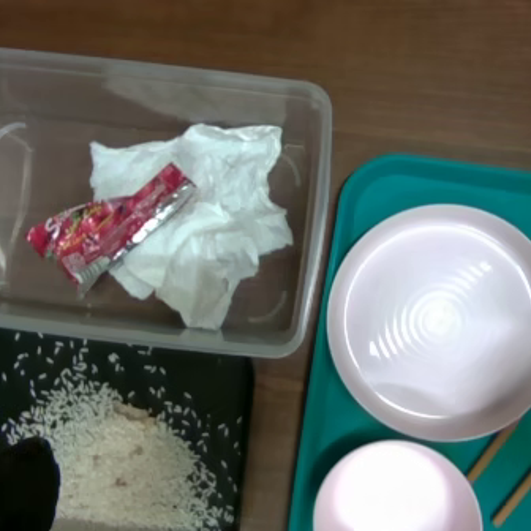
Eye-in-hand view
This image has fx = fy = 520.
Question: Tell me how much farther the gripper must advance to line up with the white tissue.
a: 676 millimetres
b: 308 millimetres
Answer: b

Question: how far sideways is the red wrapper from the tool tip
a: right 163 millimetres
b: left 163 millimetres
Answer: b

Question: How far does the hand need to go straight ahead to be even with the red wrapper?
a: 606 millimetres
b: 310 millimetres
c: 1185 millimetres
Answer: b

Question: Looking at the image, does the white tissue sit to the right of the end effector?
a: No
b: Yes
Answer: a

